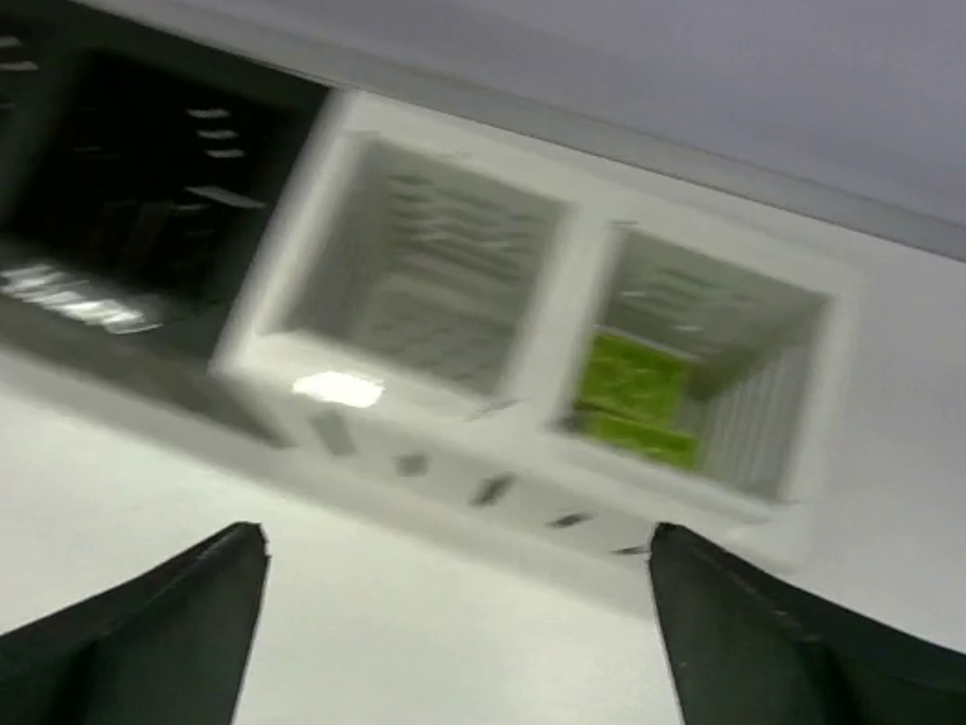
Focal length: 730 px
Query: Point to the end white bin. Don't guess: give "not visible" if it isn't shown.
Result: (724, 277)
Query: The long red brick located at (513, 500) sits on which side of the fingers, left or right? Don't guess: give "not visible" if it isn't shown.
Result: not visible
